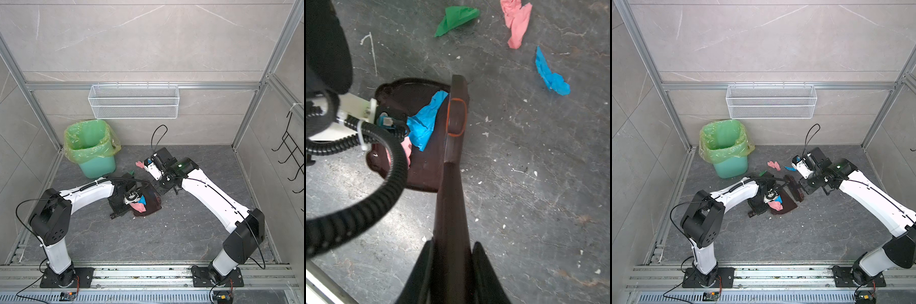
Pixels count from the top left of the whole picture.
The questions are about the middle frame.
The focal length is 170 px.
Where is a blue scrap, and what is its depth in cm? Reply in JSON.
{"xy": [426, 124], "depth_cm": 28.2}
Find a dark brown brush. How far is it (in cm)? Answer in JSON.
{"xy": [454, 126], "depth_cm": 15.2}
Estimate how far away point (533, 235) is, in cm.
30.5
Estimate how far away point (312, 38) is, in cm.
7.4
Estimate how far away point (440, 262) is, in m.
0.077
